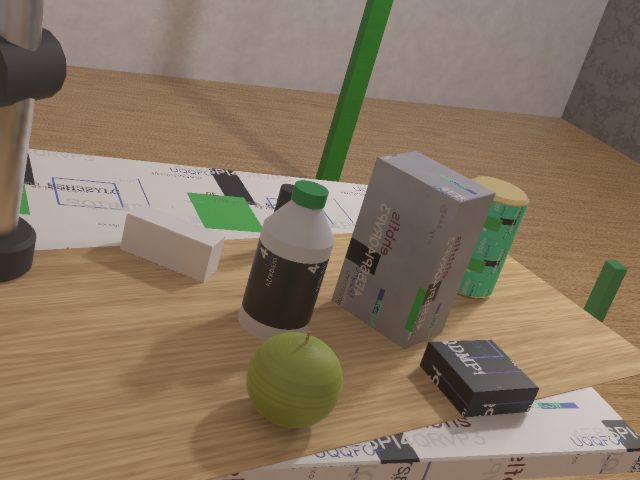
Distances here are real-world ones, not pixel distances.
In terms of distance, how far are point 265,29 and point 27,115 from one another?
2.96 m

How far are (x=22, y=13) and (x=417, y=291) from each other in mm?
408

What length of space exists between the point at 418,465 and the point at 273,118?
9.006 ft

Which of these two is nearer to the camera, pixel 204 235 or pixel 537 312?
pixel 204 235

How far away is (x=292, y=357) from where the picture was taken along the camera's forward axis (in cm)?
64.9

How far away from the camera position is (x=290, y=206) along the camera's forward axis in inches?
29.60

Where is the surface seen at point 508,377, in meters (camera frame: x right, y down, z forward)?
(0.167, 0.122, 0.782)

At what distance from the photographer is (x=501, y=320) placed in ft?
3.09

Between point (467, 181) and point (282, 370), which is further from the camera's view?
point (467, 181)

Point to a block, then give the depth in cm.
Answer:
(172, 242), 83.5 cm

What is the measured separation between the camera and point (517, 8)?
4143 millimetres

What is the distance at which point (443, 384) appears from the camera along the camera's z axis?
2.561ft

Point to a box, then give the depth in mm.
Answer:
(411, 246), 807 mm

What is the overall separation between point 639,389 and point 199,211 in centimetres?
159.8

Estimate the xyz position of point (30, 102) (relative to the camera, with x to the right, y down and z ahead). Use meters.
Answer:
(-0.230, -0.109, 0.703)

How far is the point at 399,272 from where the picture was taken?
0.82m

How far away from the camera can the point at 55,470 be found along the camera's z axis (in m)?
0.57

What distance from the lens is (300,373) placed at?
0.64 metres
